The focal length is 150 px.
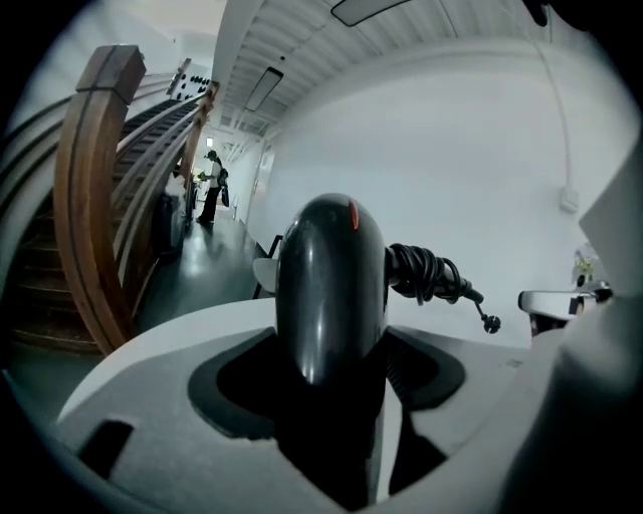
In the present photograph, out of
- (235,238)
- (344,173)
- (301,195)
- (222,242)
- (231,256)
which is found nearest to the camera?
(344,173)

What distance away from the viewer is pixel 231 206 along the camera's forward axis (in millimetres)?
4356

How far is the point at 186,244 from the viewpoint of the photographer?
1740mm

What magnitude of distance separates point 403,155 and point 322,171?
2.427 ft

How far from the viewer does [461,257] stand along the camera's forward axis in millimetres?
533

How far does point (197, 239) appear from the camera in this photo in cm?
200.3

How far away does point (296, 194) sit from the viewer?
1.555m

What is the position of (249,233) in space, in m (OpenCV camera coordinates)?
(-1.568, -0.460, 2.950)

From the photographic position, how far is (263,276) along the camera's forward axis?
0.913m

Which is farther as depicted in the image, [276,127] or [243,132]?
[243,132]

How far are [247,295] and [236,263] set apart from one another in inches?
26.12

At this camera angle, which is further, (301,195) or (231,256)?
(231,256)

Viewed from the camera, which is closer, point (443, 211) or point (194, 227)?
point (443, 211)

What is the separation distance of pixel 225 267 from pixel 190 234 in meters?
1.249

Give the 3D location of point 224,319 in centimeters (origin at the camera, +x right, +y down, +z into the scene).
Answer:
(-14.6, 9.4, 18.7)

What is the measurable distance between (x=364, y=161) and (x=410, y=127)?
36.6 centimetres

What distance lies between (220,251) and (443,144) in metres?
2.573

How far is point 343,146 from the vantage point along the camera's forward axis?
3.502ft

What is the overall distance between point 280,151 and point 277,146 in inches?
10.55

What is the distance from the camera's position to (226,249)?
2.060 meters

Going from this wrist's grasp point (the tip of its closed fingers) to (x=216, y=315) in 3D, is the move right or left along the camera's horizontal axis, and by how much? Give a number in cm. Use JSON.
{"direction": "left", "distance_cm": 16.8}

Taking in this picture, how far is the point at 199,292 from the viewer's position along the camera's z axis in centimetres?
113.8

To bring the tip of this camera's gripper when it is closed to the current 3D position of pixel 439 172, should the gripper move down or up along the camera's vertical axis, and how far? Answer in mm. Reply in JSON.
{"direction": "up", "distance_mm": 465}

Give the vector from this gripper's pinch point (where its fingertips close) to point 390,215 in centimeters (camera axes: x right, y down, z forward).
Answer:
(36.0, -28.0, 69.1)

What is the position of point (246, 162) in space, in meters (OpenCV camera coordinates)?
(-2.235, -2.670, 3.647)

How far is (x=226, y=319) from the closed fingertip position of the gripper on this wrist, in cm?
17.4

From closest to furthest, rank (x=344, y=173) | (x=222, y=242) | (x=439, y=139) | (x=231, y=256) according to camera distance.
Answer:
(x=439, y=139), (x=344, y=173), (x=231, y=256), (x=222, y=242)
